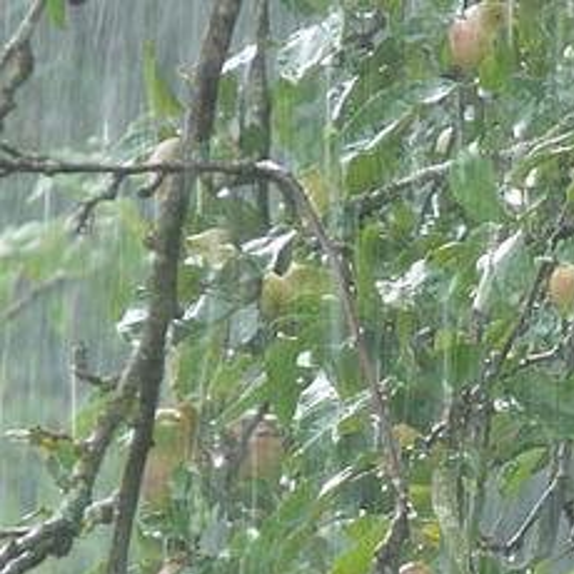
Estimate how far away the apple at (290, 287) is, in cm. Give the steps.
Edge pixels: (259, 301), (328, 278)
True span ≈ 5.0 cm
Span in pixels = √((328 − 259)² + (301 − 278)²) = 73 px
Focal length ≈ 9520 px
Depth = focal length × true span / span in pixels = 9520 × 5.0 / 73 = 652.1 cm
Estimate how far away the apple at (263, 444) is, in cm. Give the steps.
Edge pixels: (268, 415), (261, 480)
True span ≈ 4.6 cm
Span in pixels = √((268 − 261)² + (480 − 415)²) = 65 px
Depth = focal length × true span / span in pixels = 9520 × 4.6 / 65 = 673.7 cm
